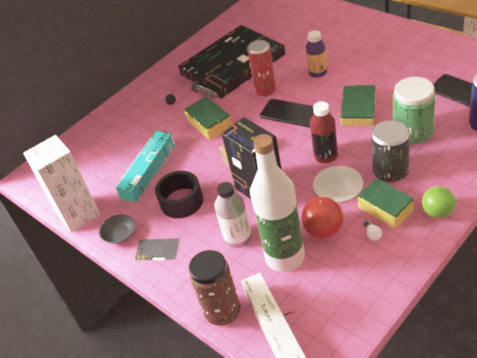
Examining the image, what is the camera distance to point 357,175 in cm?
136.6

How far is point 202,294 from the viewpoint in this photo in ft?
3.625

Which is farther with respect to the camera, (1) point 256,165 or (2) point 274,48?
(2) point 274,48

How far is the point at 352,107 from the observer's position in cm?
148.2

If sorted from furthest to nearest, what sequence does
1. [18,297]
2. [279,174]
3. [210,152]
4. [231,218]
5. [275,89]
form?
[18,297], [275,89], [210,152], [231,218], [279,174]

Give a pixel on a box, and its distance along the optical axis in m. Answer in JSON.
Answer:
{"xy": [62, 183], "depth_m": 1.314}

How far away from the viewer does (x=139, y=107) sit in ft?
5.450

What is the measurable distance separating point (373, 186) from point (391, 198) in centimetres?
4.6

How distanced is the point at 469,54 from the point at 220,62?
614 millimetres

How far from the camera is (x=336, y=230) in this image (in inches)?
48.73

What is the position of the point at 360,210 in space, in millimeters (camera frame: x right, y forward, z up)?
(242, 1304, -63)

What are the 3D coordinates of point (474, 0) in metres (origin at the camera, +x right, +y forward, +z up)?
(0.787, 2.190, 0.596)

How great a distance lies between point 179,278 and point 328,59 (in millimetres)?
726

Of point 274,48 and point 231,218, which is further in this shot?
point 274,48

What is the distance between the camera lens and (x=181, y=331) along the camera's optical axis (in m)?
1.949

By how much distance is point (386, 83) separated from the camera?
156.3 cm

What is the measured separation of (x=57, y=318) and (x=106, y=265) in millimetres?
844

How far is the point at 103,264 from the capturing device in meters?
1.330

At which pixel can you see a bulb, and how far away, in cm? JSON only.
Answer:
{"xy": [372, 230], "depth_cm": 123.1}
